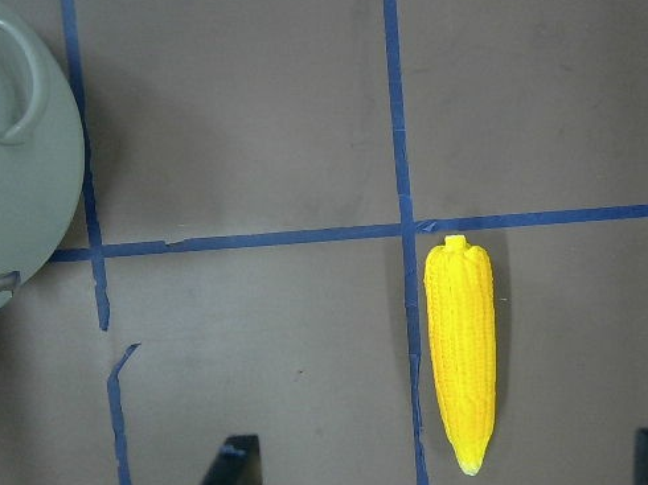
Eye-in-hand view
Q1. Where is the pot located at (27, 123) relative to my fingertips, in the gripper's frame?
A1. Left 0.229 m / up 0.096 m / forward 0.204 m

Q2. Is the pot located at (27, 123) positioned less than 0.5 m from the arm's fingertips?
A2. Yes

